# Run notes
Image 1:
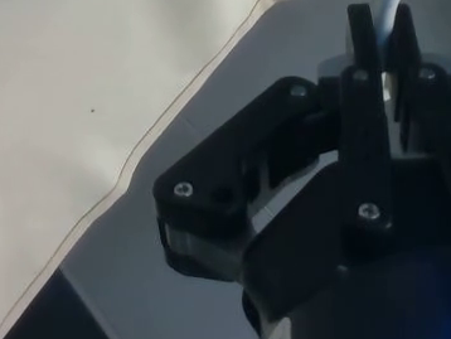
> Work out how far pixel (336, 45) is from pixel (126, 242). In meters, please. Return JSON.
{"estimate_m": 0.59}
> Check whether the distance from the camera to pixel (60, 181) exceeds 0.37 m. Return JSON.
{"estimate": true}
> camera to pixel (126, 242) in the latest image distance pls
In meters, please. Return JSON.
{"estimate_m": 1.59}
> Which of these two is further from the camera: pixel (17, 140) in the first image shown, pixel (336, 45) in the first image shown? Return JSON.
{"estimate": "pixel (336, 45) in the first image shown"}
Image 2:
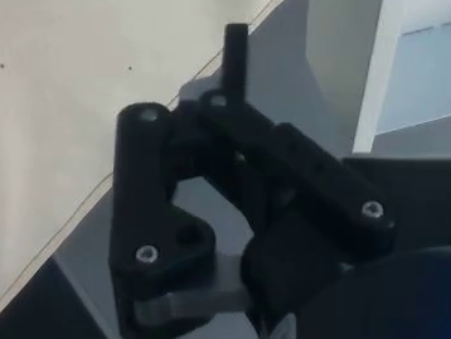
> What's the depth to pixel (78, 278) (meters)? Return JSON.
{"estimate_m": 1.62}
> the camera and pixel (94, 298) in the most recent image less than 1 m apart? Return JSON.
{"estimate": false}
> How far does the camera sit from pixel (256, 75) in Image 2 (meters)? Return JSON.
{"estimate_m": 1.48}
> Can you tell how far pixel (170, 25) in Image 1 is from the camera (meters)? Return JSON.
{"estimate_m": 0.65}
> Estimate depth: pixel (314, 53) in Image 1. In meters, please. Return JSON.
{"estimate_m": 1.40}
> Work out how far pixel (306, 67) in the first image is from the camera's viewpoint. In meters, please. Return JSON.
{"estimate_m": 1.40}
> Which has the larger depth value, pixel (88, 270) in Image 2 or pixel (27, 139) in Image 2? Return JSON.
{"estimate": "pixel (88, 270) in Image 2"}
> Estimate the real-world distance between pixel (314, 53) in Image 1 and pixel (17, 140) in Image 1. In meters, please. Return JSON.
{"estimate_m": 0.85}
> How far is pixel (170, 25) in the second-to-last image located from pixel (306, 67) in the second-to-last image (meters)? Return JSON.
{"estimate_m": 0.78}
